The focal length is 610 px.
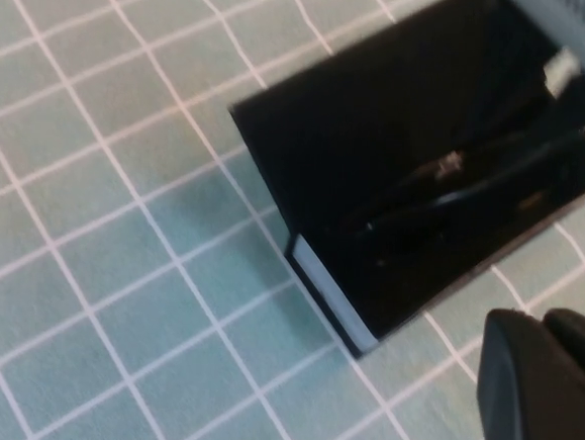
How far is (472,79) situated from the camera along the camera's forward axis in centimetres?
29.4

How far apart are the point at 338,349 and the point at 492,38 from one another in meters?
0.161

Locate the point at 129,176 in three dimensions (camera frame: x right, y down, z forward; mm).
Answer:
(-88, -24, 332)

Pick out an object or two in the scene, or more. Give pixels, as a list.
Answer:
- black glasses [441,191]

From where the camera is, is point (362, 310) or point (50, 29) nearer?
point (362, 310)

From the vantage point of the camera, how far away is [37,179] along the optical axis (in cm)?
32.7

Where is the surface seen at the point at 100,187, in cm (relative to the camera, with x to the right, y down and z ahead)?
(-10.2, -1.7, 32.9)

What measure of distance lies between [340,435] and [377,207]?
110 mm

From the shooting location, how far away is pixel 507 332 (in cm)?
10.0

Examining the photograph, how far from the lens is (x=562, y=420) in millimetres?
75

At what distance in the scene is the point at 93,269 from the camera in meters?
0.312

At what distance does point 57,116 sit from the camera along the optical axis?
13.46 inches

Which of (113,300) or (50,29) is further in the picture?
(50,29)

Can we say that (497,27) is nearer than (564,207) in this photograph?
Yes

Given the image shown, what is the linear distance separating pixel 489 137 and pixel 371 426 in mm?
149

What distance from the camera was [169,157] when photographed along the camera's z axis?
0.339m

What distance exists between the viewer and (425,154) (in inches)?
11.31

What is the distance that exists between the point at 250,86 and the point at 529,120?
0.159 m
